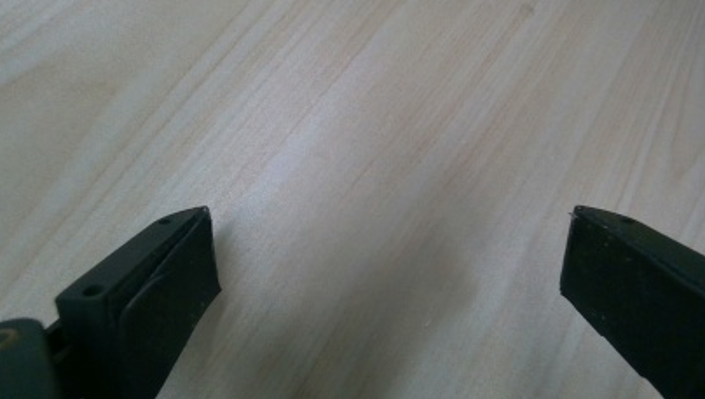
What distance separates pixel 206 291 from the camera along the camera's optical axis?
0.286ft

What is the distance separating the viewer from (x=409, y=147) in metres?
0.129

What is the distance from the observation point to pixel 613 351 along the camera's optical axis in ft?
0.417

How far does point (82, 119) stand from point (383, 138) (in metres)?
0.094

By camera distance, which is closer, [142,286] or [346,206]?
[142,286]

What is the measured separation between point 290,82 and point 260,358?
88 millimetres

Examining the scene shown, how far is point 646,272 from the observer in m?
0.069

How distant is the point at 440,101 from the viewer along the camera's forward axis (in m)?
0.133

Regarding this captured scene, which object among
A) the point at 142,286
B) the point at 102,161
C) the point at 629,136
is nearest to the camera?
the point at 142,286

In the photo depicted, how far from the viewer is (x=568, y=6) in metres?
0.151

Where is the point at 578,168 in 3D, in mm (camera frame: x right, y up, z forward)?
(81, 11, 136)

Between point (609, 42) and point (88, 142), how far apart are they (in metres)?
0.192

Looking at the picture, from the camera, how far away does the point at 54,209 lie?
0.108 meters

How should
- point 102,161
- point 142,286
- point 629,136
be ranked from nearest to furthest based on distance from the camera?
point 142,286 < point 102,161 < point 629,136

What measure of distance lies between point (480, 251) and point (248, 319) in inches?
3.04

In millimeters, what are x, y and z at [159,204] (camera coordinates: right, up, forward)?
(-58, -2, 114)

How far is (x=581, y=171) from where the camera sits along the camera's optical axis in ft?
0.445

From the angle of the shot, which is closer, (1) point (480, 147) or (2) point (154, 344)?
(2) point (154, 344)

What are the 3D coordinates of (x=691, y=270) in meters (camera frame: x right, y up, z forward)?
(0.057, -0.012, 0.064)

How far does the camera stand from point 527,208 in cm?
13.1

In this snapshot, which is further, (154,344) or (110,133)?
(110,133)

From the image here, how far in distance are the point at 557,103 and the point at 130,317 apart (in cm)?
14.8
